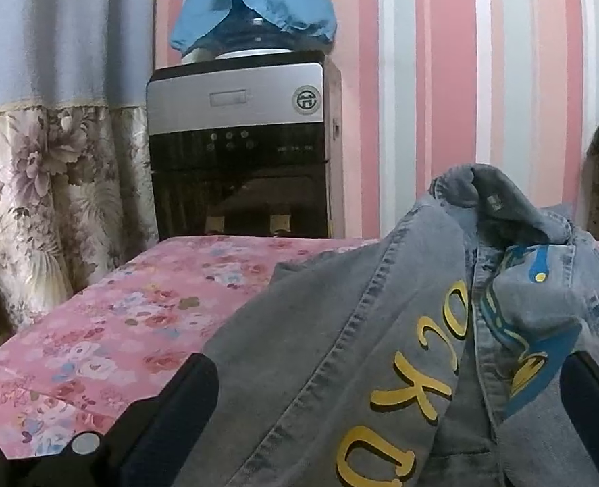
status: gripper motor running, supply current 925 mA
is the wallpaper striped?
yes, it's striped
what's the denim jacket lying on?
it's lying on a pink floral bedspread.
Does the pink floral bedspread at (69,342) fall at a range of less than 80 cm from the camera?
Yes.
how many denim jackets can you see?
just one
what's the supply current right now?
the supply current is 925 mA.
